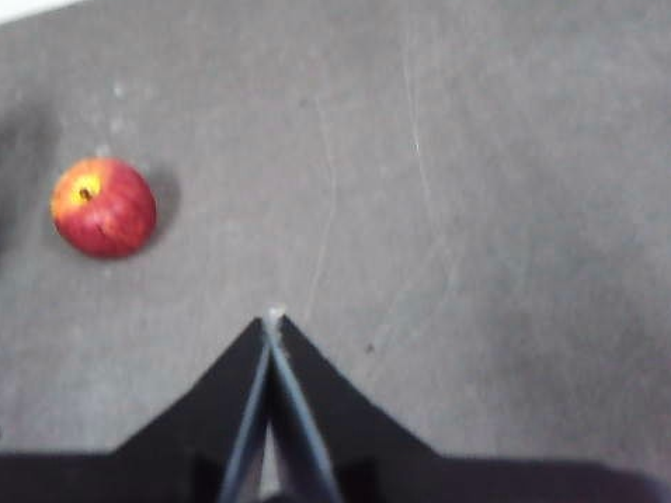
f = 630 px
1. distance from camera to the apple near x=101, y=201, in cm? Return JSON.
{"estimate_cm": 44.6}
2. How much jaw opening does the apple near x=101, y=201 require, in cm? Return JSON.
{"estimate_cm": 7.3}
